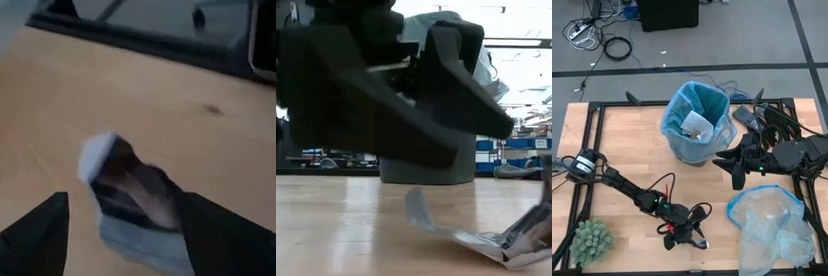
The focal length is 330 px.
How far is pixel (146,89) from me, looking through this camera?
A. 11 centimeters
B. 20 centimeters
B
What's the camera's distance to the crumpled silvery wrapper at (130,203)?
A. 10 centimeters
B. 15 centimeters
B
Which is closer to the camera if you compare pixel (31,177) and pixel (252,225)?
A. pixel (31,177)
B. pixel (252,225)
B
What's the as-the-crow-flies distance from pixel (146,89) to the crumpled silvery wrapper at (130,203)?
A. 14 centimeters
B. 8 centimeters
B
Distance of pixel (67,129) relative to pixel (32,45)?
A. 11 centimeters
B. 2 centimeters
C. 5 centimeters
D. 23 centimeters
A
